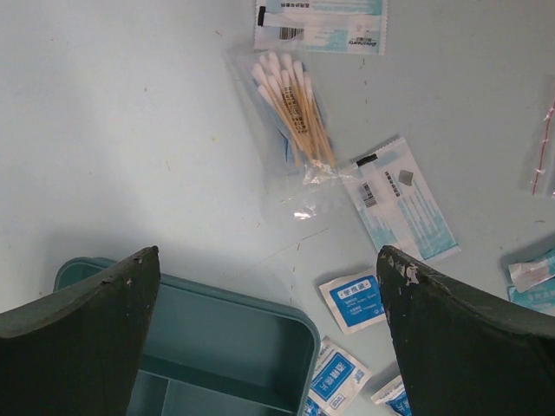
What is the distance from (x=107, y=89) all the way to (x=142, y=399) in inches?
10.56

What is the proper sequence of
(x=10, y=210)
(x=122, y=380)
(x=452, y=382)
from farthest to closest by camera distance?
(x=10, y=210) > (x=122, y=380) > (x=452, y=382)

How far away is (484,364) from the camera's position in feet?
0.250

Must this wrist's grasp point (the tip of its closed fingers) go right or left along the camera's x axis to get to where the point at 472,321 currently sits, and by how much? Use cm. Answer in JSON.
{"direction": "right", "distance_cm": 4.6}

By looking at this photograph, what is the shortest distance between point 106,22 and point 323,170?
0.220 meters

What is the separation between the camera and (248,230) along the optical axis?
31.0 cm

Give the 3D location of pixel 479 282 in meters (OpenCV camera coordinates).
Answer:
(0.164, 0.061, 0.304)

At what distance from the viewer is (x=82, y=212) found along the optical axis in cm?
31.7

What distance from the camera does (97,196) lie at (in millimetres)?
316

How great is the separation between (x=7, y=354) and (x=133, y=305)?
0.058 meters

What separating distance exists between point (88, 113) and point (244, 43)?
14.5cm

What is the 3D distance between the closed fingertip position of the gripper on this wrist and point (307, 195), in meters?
0.162

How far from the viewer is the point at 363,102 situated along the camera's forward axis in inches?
11.82

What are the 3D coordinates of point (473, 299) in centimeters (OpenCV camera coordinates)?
(4.8, 2.2, 9.1)

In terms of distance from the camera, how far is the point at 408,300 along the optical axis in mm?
117

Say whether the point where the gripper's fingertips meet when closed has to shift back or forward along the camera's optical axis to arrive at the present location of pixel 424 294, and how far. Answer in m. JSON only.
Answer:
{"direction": "back", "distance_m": 0.044}

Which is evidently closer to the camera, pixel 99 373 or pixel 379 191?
pixel 99 373

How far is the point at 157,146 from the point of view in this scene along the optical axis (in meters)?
0.311

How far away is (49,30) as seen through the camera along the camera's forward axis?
31.0cm

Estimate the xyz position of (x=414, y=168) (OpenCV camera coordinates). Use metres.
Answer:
(0.109, -0.032, 0.300)

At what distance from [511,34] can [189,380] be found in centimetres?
37.3

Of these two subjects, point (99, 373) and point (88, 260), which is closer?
point (99, 373)

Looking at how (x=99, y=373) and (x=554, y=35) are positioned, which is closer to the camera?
(x=99, y=373)

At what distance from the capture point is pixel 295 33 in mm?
298

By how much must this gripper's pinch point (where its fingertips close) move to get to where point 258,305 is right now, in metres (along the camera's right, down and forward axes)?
(-0.010, 0.056, 0.138)

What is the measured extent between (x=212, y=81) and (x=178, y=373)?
0.789 feet

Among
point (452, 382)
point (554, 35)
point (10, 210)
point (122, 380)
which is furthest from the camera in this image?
point (10, 210)
